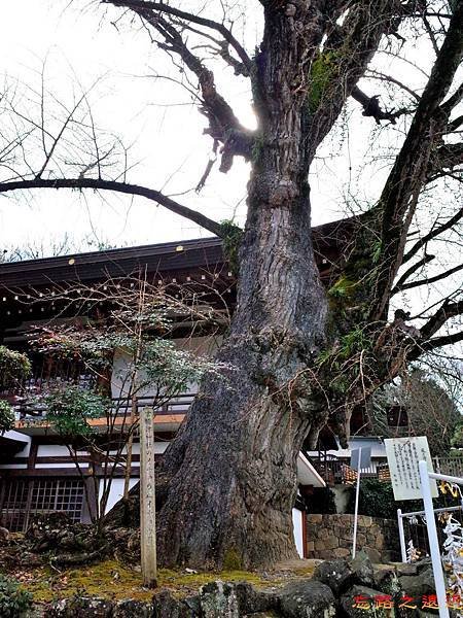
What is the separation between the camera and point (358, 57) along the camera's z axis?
4492mm

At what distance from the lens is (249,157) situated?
5.32m

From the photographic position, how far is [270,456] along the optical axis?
366 centimetres

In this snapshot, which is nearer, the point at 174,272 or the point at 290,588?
the point at 290,588

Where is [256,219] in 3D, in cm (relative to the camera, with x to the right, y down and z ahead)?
(24, -85, 486)

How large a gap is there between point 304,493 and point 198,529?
830 centimetres

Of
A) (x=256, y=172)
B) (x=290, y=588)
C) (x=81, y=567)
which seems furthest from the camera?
(x=256, y=172)

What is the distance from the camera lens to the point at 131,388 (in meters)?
3.81

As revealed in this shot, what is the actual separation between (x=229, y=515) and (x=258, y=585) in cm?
56

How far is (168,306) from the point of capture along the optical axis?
168 inches

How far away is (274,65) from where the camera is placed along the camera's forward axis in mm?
5160

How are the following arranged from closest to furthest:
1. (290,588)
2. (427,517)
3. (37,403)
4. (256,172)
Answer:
1. (427,517)
2. (290,588)
3. (37,403)
4. (256,172)

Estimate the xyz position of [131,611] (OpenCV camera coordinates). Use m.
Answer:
(-0.46, 1.38, 2.32)

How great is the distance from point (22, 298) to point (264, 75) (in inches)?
200

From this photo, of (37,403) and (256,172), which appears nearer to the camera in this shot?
(37,403)

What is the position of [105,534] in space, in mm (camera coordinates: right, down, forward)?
(-841, 1500, 3381)

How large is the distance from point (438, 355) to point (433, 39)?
8.05 ft

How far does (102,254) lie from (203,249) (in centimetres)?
161

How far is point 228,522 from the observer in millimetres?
3301

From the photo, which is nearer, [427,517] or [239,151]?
[427,517]

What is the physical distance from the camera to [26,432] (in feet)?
26.4

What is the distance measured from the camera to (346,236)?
597cm

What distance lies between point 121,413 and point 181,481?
4348 mm
